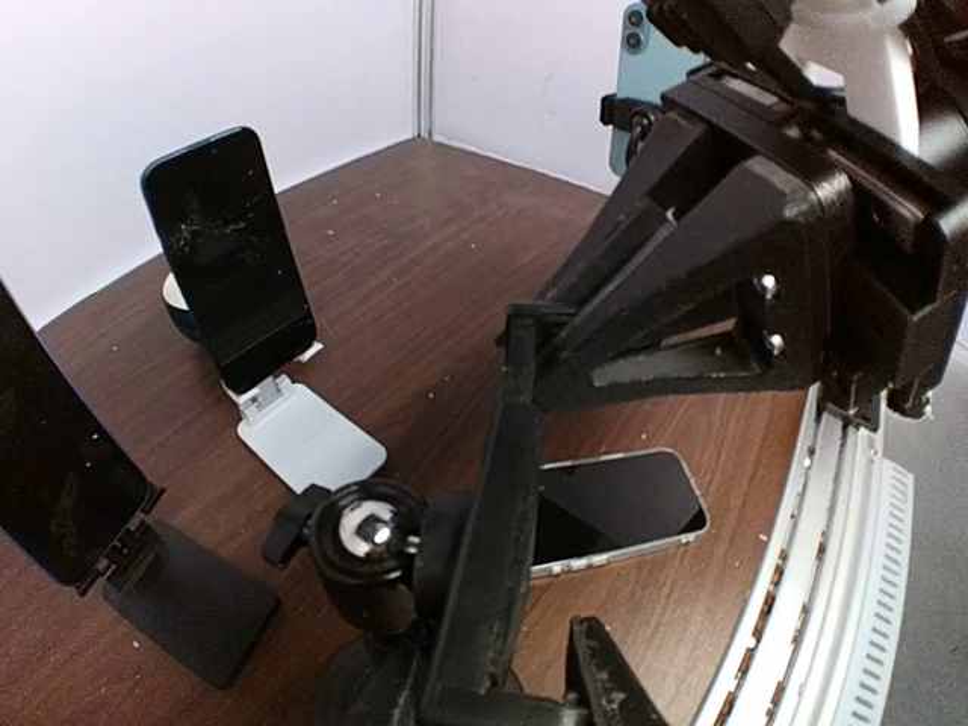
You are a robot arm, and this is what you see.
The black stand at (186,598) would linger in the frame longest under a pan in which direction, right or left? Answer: left
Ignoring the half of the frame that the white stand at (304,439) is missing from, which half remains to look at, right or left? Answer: left
